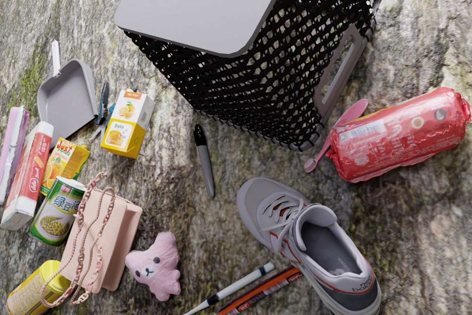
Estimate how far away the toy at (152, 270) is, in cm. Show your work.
Endpoints: (161, 232), (161, 301)
True size ≈ 10.7 cm
Apparent size = 301 − 232 = 69 px
Focal length ≈ 400 px
Depth = focal length × true size / apparent size = 400 × 10.7 / 69 = 62.0 cm
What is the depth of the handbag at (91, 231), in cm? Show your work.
Endpoints: (106, 173), (46, 306)
True size ≈ 23.3 cm
Apparent size = √((106 − 46)² + (306 − 173)²) = 146 px
Depth = focal length × true size / apparent size = 400 × 23.3 / 146 = 63.8 cm
